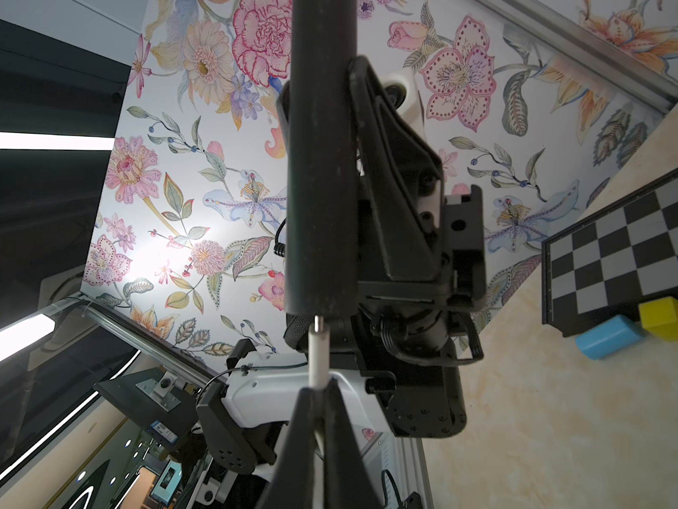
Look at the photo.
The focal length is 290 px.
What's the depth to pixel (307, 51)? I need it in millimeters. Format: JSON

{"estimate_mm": 83}

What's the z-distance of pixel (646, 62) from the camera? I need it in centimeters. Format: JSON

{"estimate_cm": 47.8}

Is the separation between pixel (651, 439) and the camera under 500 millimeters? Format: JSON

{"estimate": true}

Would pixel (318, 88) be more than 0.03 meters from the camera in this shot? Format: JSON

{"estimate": true}

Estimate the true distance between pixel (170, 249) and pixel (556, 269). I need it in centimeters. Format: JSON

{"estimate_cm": 81.2}

